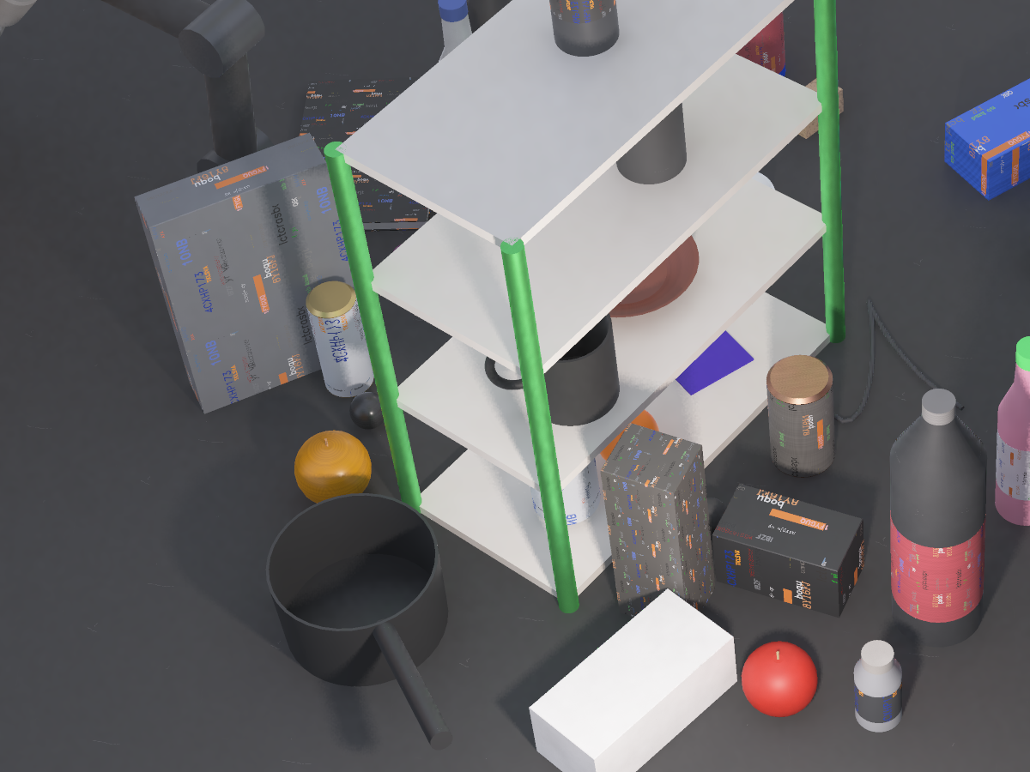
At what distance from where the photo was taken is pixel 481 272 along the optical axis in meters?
2.558

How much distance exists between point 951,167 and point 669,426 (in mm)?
490

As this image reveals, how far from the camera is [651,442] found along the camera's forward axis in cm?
256.0

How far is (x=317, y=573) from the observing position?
2.778 m

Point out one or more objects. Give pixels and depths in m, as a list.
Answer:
- can (340, 339): 2.865 m

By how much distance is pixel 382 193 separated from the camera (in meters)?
3.122

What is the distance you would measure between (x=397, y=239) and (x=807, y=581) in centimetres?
70.0

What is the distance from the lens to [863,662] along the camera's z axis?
2526 mm

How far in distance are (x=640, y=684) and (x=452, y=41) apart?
760 millimetres

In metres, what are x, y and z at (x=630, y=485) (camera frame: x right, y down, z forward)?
(0.107, 0.093, 2.539)

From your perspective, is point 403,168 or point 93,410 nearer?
point 403,168

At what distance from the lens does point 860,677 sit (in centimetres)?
253.7

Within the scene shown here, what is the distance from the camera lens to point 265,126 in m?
3.241

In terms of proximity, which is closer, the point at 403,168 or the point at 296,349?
the point at 403,168

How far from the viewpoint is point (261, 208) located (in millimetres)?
2776

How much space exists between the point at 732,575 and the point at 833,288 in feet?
1.135

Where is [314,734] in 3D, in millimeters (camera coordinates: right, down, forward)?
(-194, 338, 2651)
